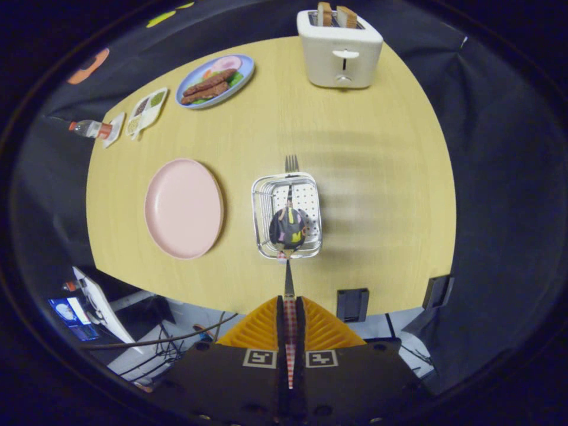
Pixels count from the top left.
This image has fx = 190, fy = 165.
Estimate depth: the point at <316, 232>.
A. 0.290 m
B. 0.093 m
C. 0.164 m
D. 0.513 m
A. 0.290 m
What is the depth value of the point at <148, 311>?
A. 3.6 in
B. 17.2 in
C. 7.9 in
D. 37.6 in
D. 37.6 in
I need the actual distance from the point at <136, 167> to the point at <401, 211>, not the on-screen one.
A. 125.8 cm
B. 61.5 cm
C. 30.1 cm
B. 61.5 cm
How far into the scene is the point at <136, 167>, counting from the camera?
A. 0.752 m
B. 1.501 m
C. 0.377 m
C. 0.377 m
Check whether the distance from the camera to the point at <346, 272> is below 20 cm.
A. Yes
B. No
B. No
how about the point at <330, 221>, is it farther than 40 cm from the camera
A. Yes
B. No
B. No
